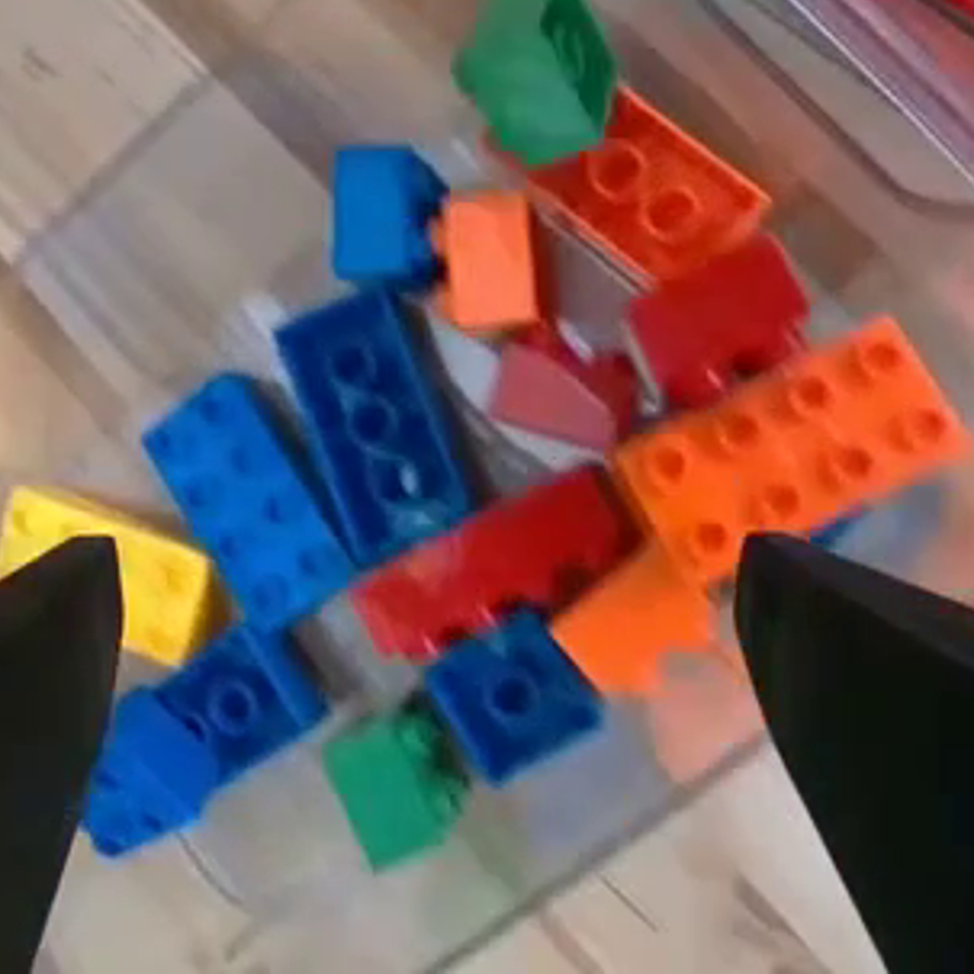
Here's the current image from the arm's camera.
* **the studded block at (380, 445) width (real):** 3 centimetres.
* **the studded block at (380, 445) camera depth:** 26 centimetres.
